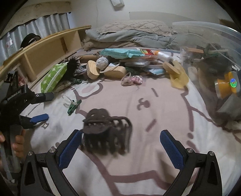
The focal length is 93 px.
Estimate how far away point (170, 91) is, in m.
0.221
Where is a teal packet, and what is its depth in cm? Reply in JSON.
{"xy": [119, 52], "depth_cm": 27.1}
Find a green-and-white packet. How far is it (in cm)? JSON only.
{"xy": [54, 77], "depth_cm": 24.1}
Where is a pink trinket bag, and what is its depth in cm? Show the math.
Position in the image: (132, 80)
Opposite edges: (120, 80), (142, 78)
Size in the image = √((142 - 120)² + (80 - 78)²) = 22 px
Physical size ≈ 6.5 cm
Distance = focal length · physical size / size in the image = 93 · 6.5 / 22 = 27.5 cm
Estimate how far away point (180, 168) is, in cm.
5.3
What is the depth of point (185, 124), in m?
0.145
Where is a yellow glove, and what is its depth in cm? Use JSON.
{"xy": [179, 75], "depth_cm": 23.9}
